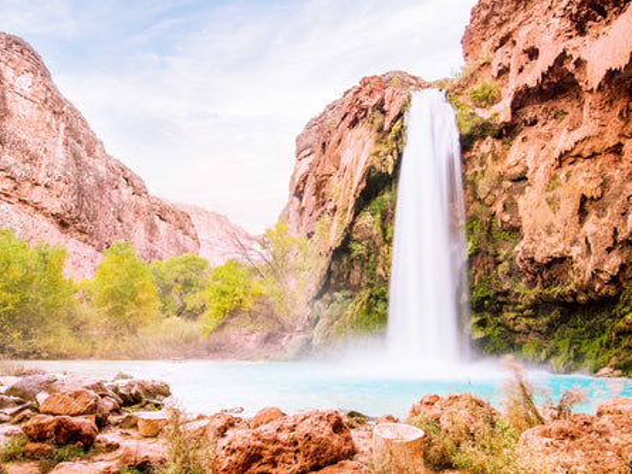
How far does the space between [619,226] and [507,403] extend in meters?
11.7

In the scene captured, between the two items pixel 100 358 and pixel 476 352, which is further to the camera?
pixel 100 358

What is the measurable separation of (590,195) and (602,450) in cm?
1407

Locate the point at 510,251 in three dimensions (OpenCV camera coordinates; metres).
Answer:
(8.95, 0.76, 18.94)

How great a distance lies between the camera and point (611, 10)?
16.7m

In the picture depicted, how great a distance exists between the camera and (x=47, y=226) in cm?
4271

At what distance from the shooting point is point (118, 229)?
57363 mm

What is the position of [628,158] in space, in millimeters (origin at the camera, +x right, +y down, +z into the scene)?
(10857, -2702, 14828)

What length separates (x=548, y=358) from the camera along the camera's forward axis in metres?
16.8

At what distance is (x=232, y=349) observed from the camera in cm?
2840

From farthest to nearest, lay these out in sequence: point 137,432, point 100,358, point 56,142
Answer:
point 56,142
point 100,358
point 137,432

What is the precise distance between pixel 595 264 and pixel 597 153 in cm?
427

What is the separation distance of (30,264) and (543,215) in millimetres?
26698

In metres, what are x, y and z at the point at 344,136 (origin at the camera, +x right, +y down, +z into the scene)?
(2.00, -7.59, 30.51)

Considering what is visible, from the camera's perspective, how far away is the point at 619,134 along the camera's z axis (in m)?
15.1

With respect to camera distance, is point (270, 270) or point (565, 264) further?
point (270, 270)

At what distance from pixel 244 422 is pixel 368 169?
19405 millimetres

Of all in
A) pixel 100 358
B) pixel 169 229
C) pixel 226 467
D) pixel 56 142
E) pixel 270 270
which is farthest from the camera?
pixel 169 229

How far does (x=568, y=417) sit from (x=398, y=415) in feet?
14.2

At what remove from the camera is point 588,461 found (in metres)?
3.61

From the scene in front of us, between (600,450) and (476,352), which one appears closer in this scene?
(600,450)

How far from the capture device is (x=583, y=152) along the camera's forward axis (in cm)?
1611

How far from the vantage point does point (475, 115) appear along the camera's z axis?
857 inches
